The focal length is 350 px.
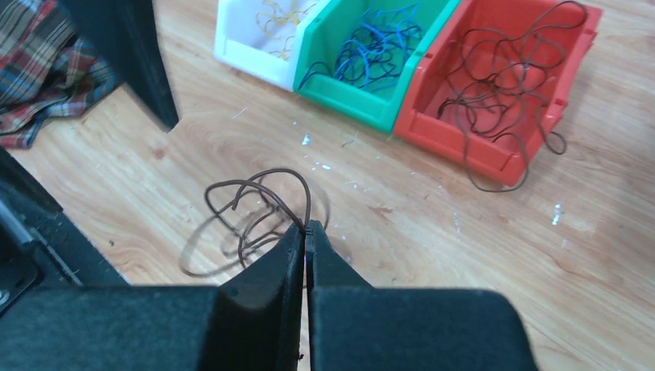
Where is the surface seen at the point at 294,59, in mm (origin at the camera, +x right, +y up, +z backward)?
(-36, 134, -366)

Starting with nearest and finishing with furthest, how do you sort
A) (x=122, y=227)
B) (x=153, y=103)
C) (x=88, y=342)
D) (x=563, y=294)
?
(x=88, y=342) → (x=153, y=103) → (x=563, y=294) → (x=122, y=227)

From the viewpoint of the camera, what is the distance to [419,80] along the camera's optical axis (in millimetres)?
312

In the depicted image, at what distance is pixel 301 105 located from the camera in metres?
0.41

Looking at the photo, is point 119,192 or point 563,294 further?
point 119,192

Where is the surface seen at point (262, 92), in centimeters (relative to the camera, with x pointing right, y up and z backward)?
(-8.0, 11.5, -42.4)

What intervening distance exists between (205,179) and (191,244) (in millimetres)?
74

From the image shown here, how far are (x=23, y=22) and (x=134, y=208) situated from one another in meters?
0.26

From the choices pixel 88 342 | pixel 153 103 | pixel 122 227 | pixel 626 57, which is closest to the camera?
pixel 88 342

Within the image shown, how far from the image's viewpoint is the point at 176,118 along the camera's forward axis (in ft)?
0.55

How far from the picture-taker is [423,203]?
1.101ft

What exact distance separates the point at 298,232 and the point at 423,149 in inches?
10.49

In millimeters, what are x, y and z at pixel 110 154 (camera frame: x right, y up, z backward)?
(-261, 37, -408)

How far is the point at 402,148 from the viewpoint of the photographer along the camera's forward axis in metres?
0.37

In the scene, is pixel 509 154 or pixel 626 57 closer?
pixel 509 154

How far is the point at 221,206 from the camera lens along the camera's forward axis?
0.36 m

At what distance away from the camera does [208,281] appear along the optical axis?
1.069 feet

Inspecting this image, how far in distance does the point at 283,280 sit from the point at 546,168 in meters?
0.34

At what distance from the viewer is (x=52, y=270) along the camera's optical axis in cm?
35.0

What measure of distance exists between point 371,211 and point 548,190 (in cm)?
16.8

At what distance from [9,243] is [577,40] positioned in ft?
1.94

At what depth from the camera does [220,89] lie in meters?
0.43
